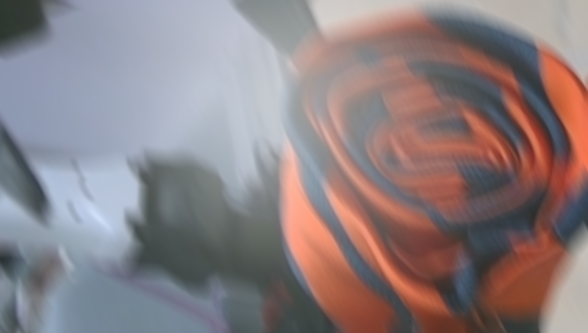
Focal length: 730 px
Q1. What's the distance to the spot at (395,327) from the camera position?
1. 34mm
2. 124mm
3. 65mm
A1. 2

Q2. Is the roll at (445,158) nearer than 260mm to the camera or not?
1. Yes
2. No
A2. 1

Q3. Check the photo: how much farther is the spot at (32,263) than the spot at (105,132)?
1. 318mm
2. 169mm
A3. 1

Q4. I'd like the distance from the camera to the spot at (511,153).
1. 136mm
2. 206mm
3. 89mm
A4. 1

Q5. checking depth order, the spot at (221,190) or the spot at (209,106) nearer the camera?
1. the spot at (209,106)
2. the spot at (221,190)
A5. 2

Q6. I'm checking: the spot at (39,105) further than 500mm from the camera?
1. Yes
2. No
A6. 1

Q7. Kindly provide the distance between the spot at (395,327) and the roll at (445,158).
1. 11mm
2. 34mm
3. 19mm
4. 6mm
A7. 2

